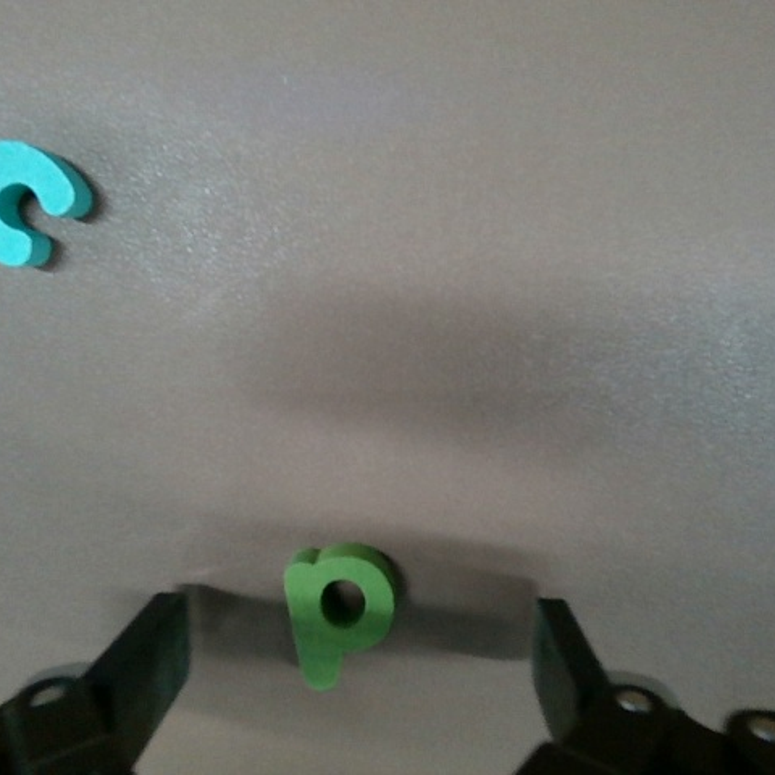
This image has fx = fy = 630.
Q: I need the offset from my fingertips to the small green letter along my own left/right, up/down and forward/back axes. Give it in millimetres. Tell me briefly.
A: 6 millimetres left, 10 millimetres up and 19 millimetres back.
